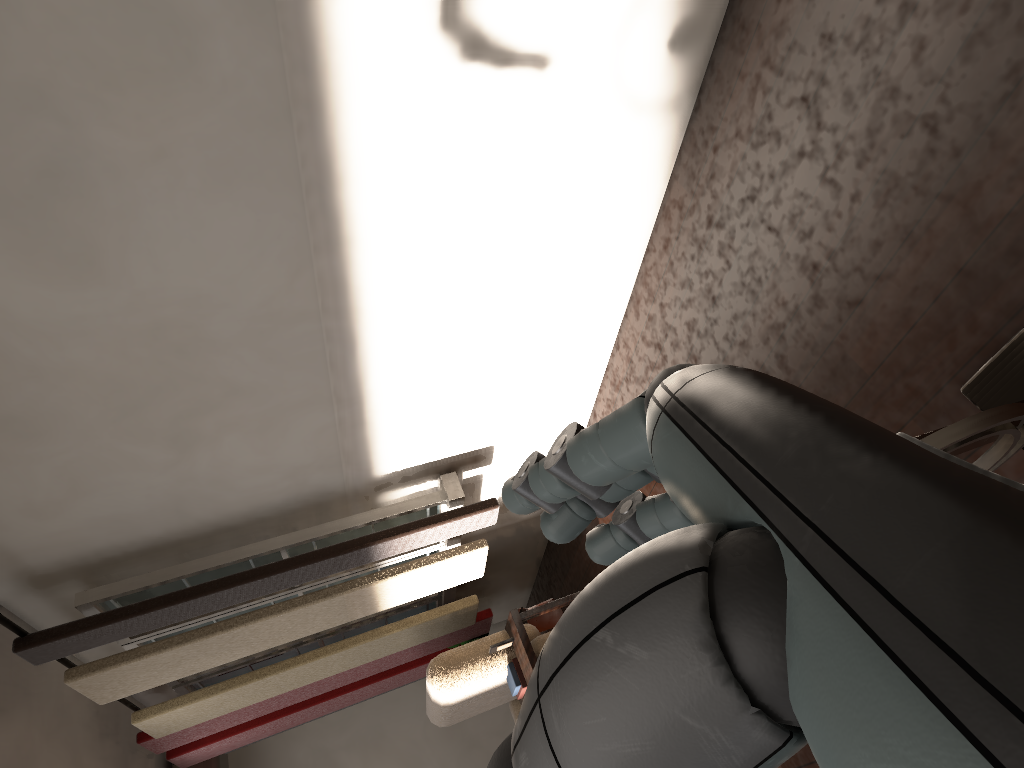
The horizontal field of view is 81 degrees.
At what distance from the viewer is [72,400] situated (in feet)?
6.123

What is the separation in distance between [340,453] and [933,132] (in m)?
2.248

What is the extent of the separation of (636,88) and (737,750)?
198.0 centimetres

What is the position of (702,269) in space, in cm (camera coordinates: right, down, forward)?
(65.2, -39.2, 205.4)

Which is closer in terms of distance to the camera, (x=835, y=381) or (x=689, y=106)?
(x=835, y=381)

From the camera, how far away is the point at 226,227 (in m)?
1.637

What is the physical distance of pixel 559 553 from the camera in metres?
4.060

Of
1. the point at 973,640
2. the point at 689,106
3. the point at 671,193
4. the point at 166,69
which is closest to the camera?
the point at 973,640

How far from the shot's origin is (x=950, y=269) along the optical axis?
1294 millimetres

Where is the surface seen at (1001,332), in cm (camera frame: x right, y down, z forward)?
(100.2, -10.5, 122.7)

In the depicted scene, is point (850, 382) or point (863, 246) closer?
point (863, 246)

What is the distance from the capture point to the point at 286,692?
135.30 inches

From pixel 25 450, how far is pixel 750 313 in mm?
2365

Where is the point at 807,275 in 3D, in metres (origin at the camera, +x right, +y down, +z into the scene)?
(0.812, -0.298, 1.649)

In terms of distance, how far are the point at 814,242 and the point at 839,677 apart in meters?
1.772

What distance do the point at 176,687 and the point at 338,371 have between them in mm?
2464

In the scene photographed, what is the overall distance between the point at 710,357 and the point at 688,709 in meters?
2.150

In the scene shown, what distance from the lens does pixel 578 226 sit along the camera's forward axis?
211.8 cm

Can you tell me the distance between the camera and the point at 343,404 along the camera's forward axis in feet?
7.715

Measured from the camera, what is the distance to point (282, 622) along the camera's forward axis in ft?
8.823

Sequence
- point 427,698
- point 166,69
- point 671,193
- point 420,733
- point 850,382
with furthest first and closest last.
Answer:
point 420,733
point 427,698
point 671,193
point 850,382
point 166,69

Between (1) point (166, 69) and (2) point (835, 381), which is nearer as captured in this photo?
(1) point (166, 69)

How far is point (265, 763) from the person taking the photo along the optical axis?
14.307 ft
